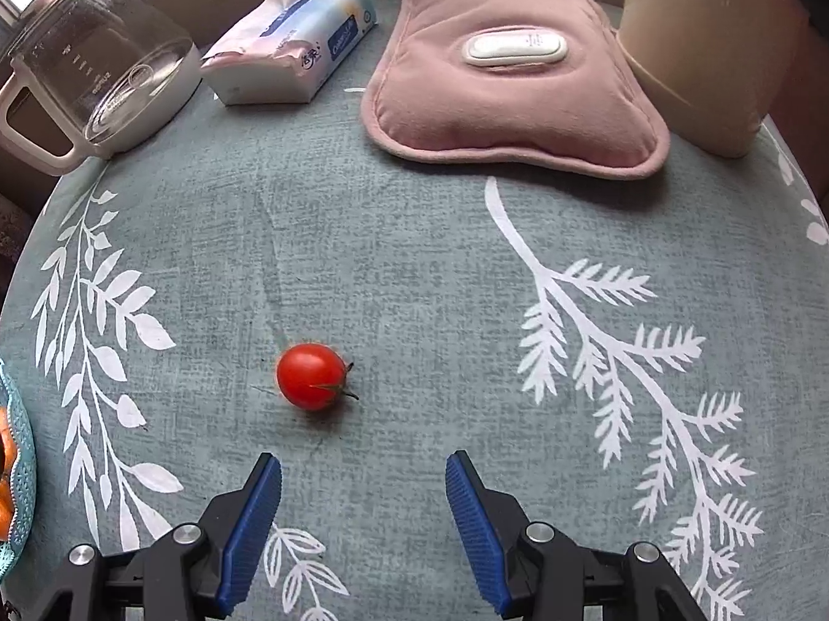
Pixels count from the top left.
### Does the red cherry tomato measure less than 1.4 cm from side to side?
no

